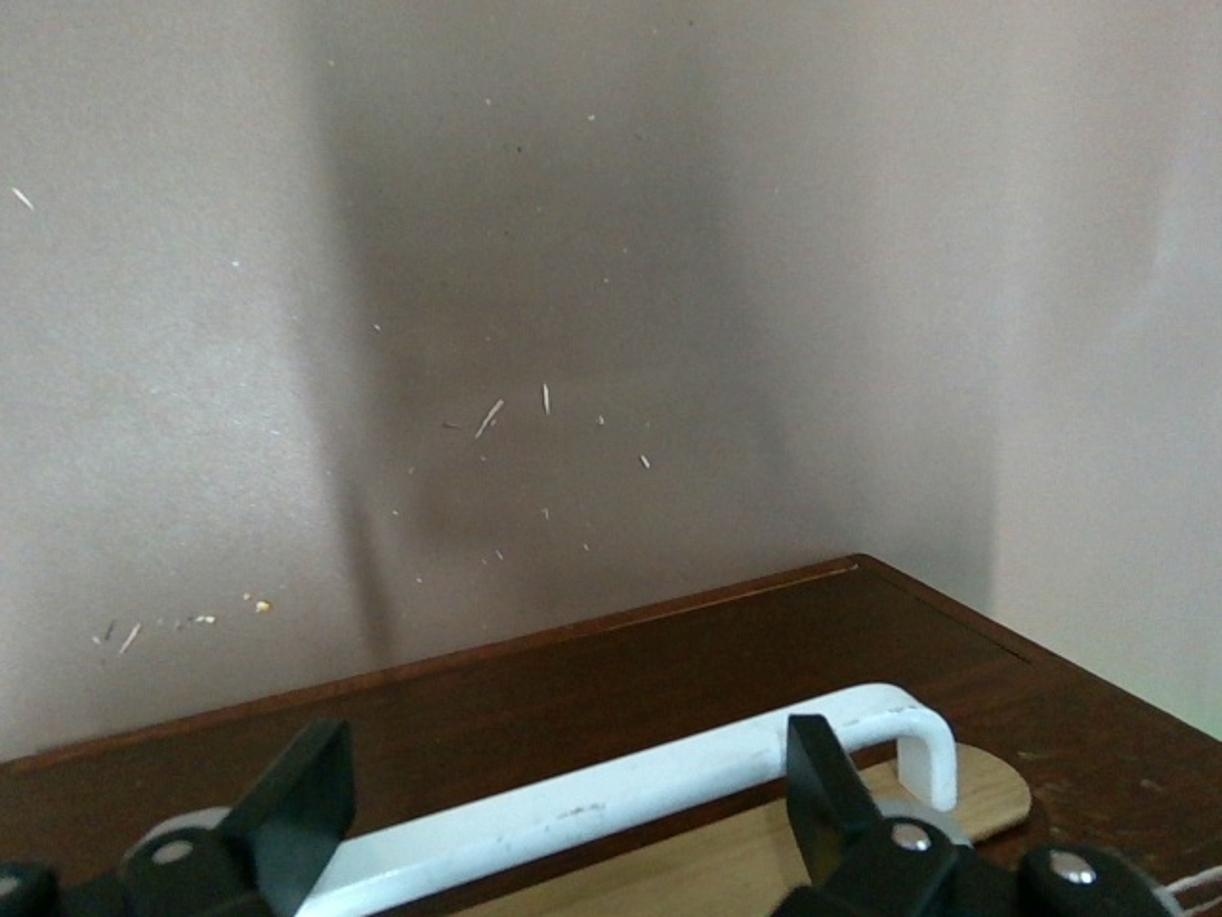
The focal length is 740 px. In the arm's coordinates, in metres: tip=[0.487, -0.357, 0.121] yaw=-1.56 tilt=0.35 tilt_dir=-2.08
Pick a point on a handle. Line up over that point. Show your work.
Handle: at (629, 793)
Spot straight below the gripper: (570, 746)
Gap right in the image ≈ 0.008 m
Gap up in the image ≈ -0.002 m
Image right, in the arm's axes = (cos(yaw), sin(yaw)) = (cos(-1.56), sin(-1.56)) = (0.011, -1.000)
Image up, in the arm's axes = (-sin(yaw), cos(yaw)) = (1.000, 0.011)
Move = gap right * image right + gap up * image up = 0.008 * (0.011, -1.000) + (-0.002) * (1.000, 0.011) = (-0.002, -0.008) m
Target = tip + move = (0.487, -0.357) + (-0.002, -0.008) = (0.485, -0.365) m
Length of the move = sqrt((-0.002)^2 + (-0.008)^2) = 0.008 m
Already lined up (within 0.02 m)? 0.008 < 0.02, so yes
